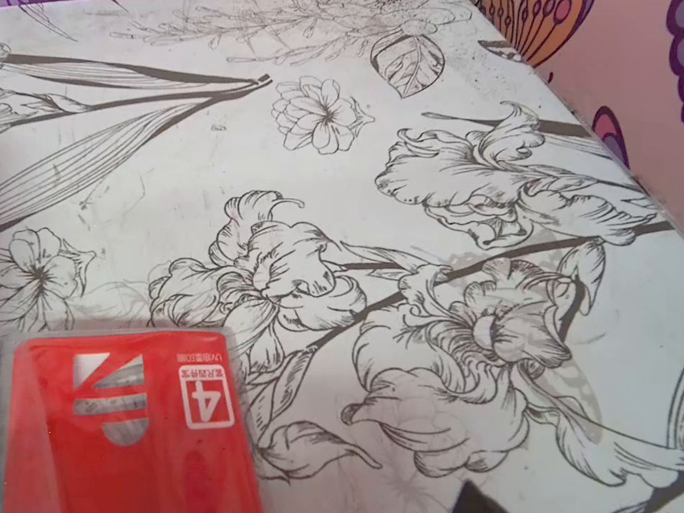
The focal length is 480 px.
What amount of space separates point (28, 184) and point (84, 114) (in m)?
0.058

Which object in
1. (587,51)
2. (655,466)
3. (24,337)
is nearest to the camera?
(24,337)

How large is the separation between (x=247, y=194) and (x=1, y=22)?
0.237 metres

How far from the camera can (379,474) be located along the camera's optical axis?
173 mm

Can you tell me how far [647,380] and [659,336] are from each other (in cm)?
2.2

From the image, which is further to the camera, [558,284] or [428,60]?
[428,60]

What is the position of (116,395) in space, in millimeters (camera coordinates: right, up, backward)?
(-75, -44, -150)

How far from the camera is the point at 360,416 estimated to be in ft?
0.602

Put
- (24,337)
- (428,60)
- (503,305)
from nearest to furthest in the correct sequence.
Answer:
(24,337)
(503,305)
(428,60)

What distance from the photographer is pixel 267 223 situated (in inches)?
9.01

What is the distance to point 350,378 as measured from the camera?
191 mm

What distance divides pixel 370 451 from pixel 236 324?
0.218 feet

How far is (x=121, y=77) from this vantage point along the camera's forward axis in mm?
277

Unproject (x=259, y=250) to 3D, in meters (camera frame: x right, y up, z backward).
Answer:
(-0.039, 0.003, -0.219)

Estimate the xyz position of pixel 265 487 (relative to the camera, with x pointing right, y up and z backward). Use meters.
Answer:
(-0.027, -0.073, -0.161)

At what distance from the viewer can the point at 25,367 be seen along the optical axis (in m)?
0.140

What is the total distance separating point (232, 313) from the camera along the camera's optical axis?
19.7 cm

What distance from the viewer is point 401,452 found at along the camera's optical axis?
17.9 centimetres

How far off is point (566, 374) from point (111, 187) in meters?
0.211

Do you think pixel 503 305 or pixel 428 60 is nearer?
pixel 503 305

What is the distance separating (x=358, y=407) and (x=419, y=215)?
9.8 cm

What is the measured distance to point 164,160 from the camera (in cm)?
24.1

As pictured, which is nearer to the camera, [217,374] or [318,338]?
[217,374]
